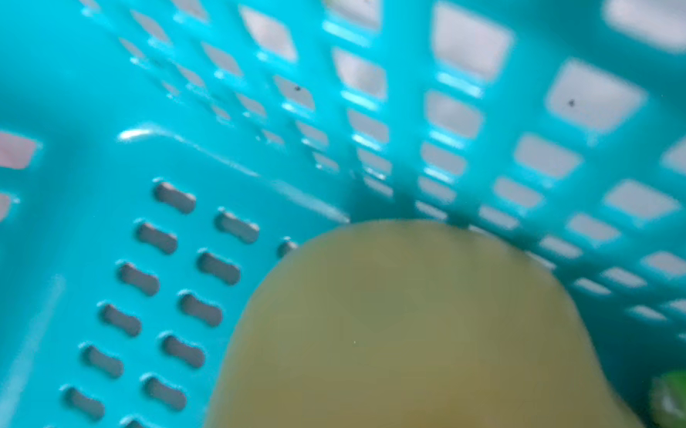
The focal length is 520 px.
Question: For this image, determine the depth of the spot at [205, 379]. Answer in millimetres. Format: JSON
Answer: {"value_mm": 122}

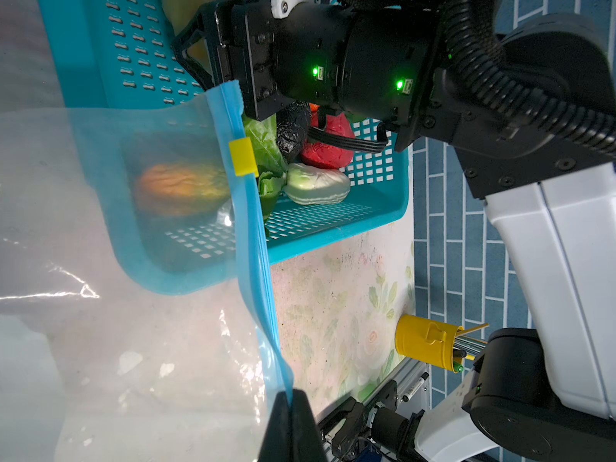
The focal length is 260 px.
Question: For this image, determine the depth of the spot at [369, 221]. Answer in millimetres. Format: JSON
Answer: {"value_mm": 303}

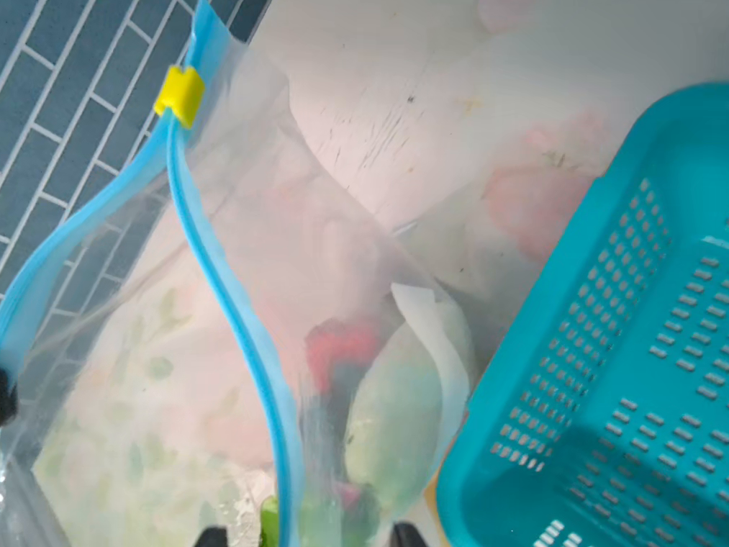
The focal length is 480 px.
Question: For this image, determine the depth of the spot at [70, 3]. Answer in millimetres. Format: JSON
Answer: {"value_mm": 490}

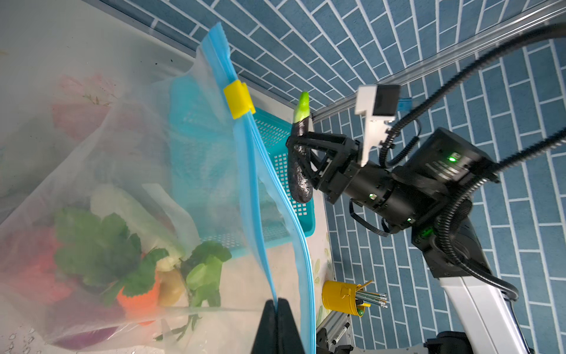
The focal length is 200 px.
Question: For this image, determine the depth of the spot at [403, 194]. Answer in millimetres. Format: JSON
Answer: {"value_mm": 256}

